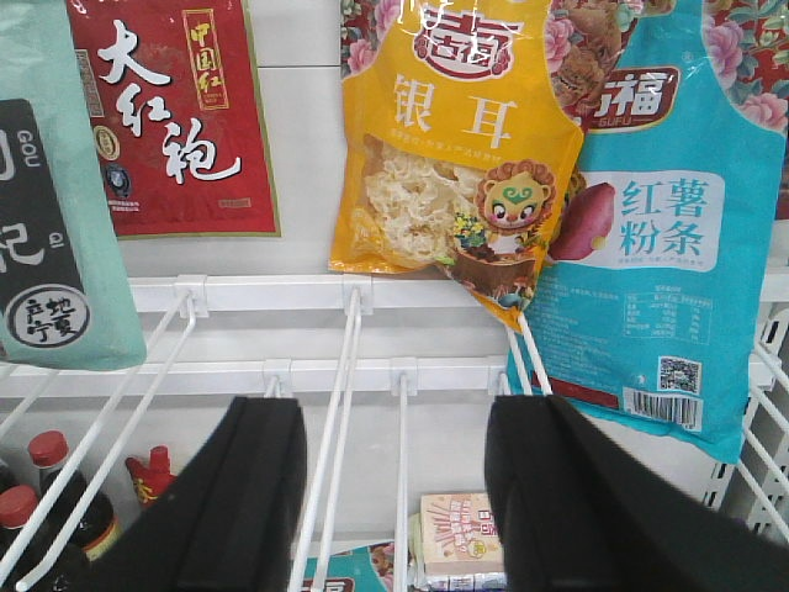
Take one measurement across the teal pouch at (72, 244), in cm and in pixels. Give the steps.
Real span: about 13.6 cm
Edges: (72, 47), (72, 368)
Apparent span = 368 - 47 = 321 px
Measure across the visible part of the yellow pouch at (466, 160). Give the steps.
Real span: about 17.6 cm
Edges: (348, 155), (572, 166)
Apparent span = sqrt((572 - 348)^2 + (166 - 155)^2) = 224 px
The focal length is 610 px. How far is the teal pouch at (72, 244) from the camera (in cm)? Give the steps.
Depth = focal length * real span / apparent span = 610 * 13.6 / 321 = 25.8 cm
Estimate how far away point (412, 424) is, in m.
0.654
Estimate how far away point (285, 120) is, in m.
0.491
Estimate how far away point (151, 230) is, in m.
0.490
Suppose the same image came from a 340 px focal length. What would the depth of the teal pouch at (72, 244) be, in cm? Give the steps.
Depth = focal length * real span / apparent span = 340 * 13.6 / 321 = 14.4 cm
